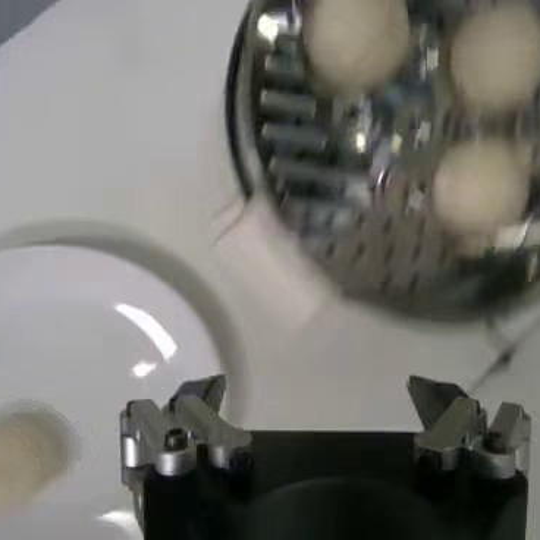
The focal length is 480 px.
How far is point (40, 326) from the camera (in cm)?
45.1
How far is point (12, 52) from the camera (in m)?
0.43
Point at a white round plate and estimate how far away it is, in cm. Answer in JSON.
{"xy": [47, 326], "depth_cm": 45.3}
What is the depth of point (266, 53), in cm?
33.8
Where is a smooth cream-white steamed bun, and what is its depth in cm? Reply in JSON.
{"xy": [357, 31], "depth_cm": 30.8}
